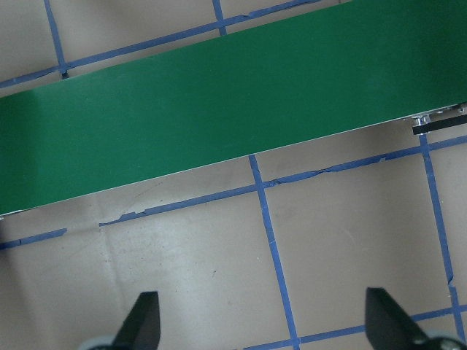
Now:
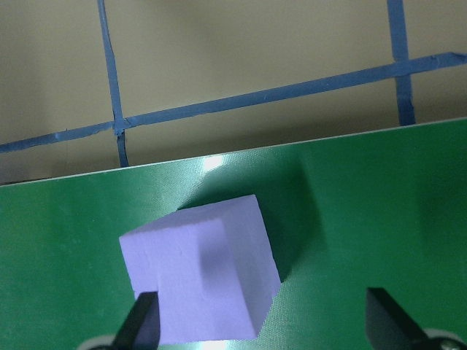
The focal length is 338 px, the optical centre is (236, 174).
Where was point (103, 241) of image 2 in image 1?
[67, 121]
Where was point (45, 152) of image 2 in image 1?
[5, 93]
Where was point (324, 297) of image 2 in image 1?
[191, 122]
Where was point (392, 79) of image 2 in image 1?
[218, 30]
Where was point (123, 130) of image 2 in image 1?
[66, 70]
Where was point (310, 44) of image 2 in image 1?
[175, 14]
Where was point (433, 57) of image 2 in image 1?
[234, 18]
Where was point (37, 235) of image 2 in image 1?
[19, 128]
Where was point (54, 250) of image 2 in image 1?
[32, 135]
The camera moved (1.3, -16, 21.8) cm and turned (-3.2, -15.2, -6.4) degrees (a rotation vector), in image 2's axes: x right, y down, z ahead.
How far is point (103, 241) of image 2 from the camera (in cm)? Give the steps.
Match in image 1: (67, 121)
Lens distortion: small
Without the rotation = (67, 121) rotated by (3.2, 15.2, 6.4) degrees = (174, 94)
Shift in y = 94 - 241 = -147 px
Pixels from centre = 94 - 174 = -80 px
Depth = (focal length * move down - pixels from centre * move ahead) / shift = (338 * (-16) - (-80) * 21.8) / (-147) = (-5408 - (-1744)) / (-147) = -3664 / (-147) = 24.9 cm
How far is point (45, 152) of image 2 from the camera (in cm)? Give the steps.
Match in image 1: (5, 93)
Lens distortion: small
Without the rotation = (5, 93) rotated by (3.2, 15.2, 6.4) degrees = (126, 66)
Shift in y = 66 - 152 = -86 px
Pixels from centre = 66 - 174 = -108 px
Depth = (focal length * move down - pixels from centre * move ahead) / shift = (338 * (-16) - (-108) * 21.8) / (-86) = (-5408 - (-2354.4)) / (-86) = -3053.6 / (-86) = 35.5 cm
